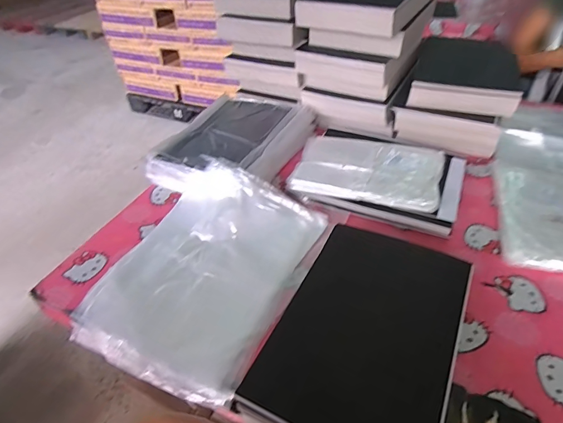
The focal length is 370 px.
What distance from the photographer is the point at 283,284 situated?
72.4 centimetres

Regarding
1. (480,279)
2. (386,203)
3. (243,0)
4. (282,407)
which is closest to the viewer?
(282,407)

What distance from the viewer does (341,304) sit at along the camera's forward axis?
1.982 feet

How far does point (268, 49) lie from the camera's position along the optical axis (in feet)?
4.42

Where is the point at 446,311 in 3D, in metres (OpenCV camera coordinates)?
(0.261, 0.157, 0.590)

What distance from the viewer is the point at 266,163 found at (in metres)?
0.96

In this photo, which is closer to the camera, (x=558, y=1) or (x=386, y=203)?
(x=386, y=203)

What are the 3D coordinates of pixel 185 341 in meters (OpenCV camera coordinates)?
(-0.162, 0.220, 0.632)

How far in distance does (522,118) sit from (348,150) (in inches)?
24.87

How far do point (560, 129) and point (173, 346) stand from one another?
3.979 ft

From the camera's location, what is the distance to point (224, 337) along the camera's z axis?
0.63 m

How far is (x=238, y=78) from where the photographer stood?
1.33 metres

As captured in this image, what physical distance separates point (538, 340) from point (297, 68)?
0.89m

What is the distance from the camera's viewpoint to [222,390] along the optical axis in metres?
0.58

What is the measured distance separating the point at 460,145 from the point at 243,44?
30.94 inches

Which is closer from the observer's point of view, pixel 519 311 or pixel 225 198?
pixel 519 311

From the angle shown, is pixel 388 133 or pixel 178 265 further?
pixel 388 133

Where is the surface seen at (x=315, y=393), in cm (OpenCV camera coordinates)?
(5.1, 27.2, 55.7)

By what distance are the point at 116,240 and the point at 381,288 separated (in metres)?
0.58

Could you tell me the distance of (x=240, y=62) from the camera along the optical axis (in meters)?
1.28

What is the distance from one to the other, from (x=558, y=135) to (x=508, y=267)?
0.60 meters

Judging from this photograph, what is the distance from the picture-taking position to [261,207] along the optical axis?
848mm

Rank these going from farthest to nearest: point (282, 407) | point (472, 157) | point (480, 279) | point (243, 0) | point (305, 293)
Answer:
point (243, 0), point (472, 157), point (480, 279), point (305, 293), point (282, 407)
